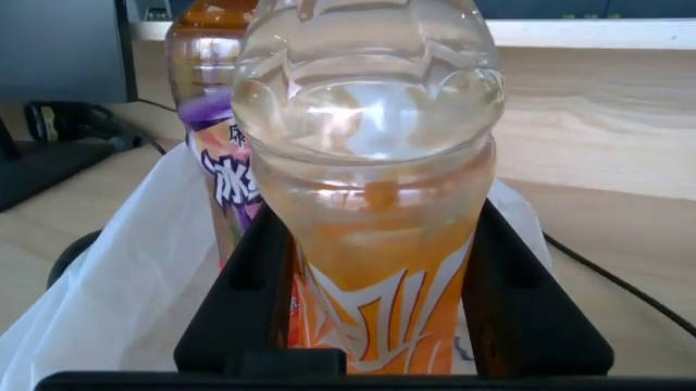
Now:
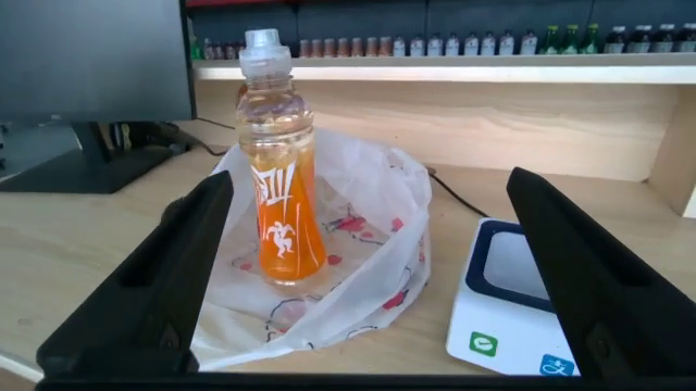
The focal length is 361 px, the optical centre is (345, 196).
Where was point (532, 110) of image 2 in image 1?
[651, 102]
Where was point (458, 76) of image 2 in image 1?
[572, 40]
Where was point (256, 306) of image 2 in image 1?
out of view
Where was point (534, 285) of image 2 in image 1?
out of view
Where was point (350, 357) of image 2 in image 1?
out of view
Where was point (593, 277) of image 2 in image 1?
on the gripper
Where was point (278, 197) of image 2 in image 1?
hidden
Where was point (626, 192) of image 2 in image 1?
out of view
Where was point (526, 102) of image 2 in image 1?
[644, 91]
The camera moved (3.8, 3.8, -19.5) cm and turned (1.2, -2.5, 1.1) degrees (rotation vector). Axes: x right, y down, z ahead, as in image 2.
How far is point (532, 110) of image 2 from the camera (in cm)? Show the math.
Match in image 1: (651, 102)
Lens distortion: small
Corrected for the turn = (651, 102) rotated by (-1.2, 2.5, -1.1) degrees = (675, 100)
Parallax in x = 675 − 532 = 143 px
Pixels from centre = 675 − 345 = 330 px
Depth = (focal length × move right − pixels from centre × move ahead) ÷ parallax = (361 × 3.8 − 330 × (-19.5)) ÷ 143 = (1371.8 − (-6435)) ÷ 143 = 7806.8 ÷ 143 = 54.6 cm
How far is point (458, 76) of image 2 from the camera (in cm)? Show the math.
Match in image 1: (572, 40)
Lens distortion: small
Corrected for the turn = (572, 40) rotated by (-1.2, 2.5, -1.1) degrees = (589, 40)
Parallax in x = 589 − 458 = 131 px
Pixels from centre = 589 − 345 = 244 px
Depth = (focal length × move right − pixels from centre × move ahead) ÷ parallax = (361 × 3.8 − 244 × (-19.5)) ÷ 131 = (1371.8 − (-4758)) ÷ 131 = 6129.8 ÷ 131 = 46.8 cm
